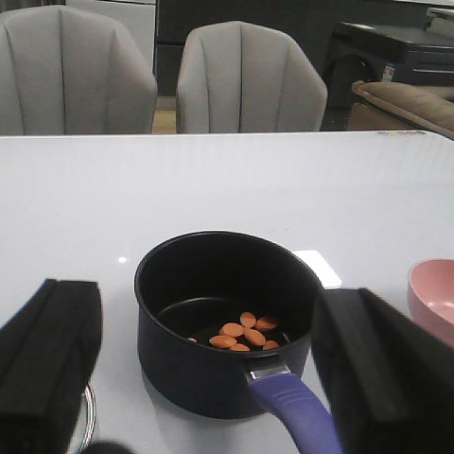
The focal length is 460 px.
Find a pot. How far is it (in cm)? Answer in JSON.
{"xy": [200, 279], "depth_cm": 49.7}
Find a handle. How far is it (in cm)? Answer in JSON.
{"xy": [281, 392], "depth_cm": 30.9}
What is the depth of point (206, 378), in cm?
36.0
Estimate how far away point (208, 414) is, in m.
0.386
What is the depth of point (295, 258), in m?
0.446
